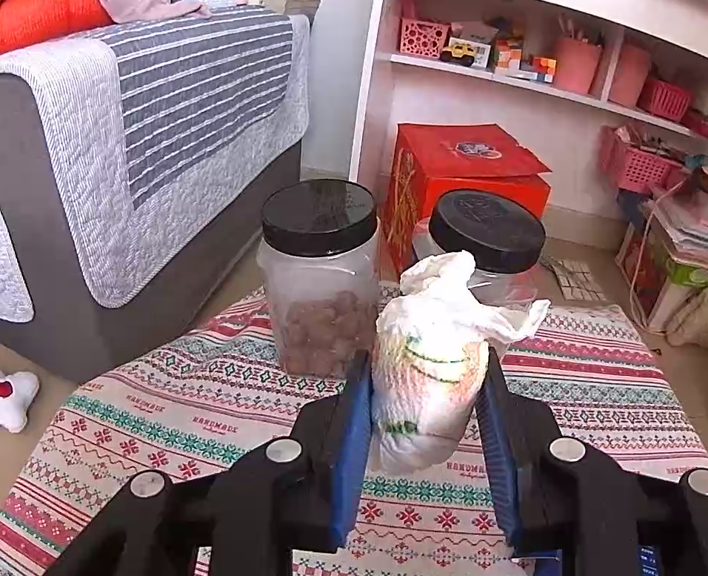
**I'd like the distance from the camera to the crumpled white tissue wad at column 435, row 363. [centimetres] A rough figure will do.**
10 centimetres

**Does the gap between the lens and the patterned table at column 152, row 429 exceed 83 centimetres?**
no

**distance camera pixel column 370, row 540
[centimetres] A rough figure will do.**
29 centimetres

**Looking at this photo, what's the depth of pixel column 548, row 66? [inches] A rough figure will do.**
34 inches

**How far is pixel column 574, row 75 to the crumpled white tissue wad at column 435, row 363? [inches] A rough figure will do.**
40 inches

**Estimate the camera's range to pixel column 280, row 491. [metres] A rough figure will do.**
0.07 metres

